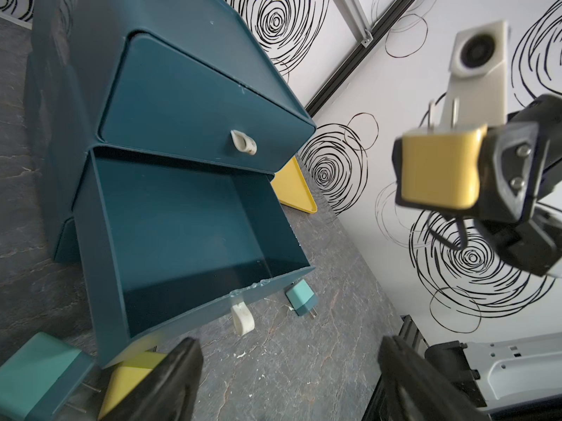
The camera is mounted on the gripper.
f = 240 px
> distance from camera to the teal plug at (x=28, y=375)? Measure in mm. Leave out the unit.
165
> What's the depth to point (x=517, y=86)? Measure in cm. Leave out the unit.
56.2
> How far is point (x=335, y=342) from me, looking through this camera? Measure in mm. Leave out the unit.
423
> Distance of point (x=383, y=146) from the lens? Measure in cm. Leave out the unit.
75.7
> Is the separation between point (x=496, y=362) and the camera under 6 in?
No
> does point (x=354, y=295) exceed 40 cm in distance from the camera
Yes
